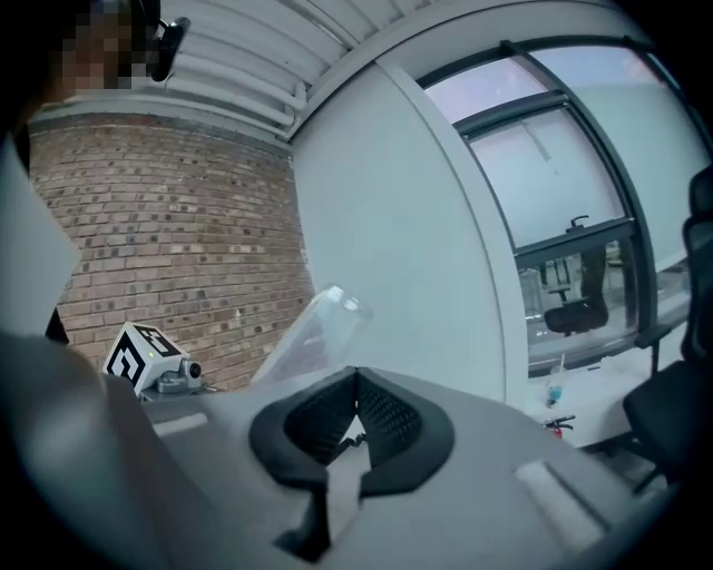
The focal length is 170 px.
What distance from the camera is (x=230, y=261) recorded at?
0.788 metres

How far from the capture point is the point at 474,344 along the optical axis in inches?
23.51

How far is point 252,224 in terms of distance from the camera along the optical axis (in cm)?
92.3

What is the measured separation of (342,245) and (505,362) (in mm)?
999

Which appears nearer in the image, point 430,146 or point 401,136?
point 430,146

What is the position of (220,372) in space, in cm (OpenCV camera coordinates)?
(-67.2, 42.2, 62.7)

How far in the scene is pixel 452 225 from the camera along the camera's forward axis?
0.619m

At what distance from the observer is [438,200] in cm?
64.1

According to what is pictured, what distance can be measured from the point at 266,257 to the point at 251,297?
0.272 meters

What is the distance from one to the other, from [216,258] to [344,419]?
1.009m

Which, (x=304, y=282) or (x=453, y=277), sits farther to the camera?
(x=304, y=282)

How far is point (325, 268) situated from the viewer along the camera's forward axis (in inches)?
43.12

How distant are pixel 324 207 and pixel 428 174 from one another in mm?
681

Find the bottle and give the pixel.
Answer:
[312,333]

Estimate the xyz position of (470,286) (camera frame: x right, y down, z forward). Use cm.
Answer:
(44.8, 0.4, 59.8)

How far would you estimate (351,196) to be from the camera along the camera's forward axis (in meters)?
0.919

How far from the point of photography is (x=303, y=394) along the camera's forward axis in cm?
6.9

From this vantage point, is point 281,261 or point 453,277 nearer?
point 453,277
